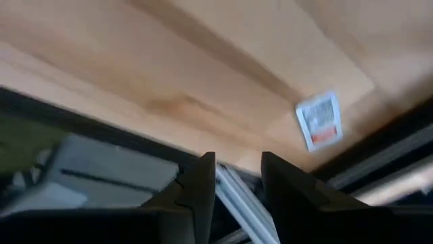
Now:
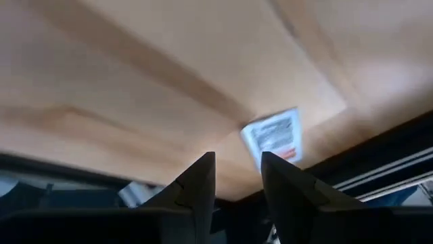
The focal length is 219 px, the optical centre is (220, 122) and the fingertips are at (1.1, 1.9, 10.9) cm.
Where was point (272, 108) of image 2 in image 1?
[316, 90]
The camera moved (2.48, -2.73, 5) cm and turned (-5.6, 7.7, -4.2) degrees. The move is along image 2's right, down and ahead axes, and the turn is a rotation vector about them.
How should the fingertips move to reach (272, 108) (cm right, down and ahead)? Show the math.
Same point in image 1: (316, 90)
Lens distortion: small
With the camera's turn undone = (316, 90) rotated by (5.6, -7.7, 4.2) degrees = (287, 76)
Parallax in y = 76 - 108 = -32 px
Pixels from centre = 76 - 122 = -46 px
Depth = (focal length * move down - pixels from centre * move ahead) / parallax = (219 * (-2.73) - (-46) * 5) / (-32) = (-597.87 - (-230)) / (-32) = -367.87 / (-32) = 11.5 cm
Right of the camera = (x - centre x) * depth / focal length = (272 - 220) * 11.5 / 219 = 2.7 cm
Down from the camera = (y - centre y) * depth / focal length = (108 - 122) * 11.5 / 219 = -0.7 cm
From the fingertips = (right, down, depth) - fingertips = (2.7, -0.7, 11.5) - (1.1, 1.9, 10.9) = (1.6, -2.6, 0.6) cm
Is that point where the fingertips would close? no
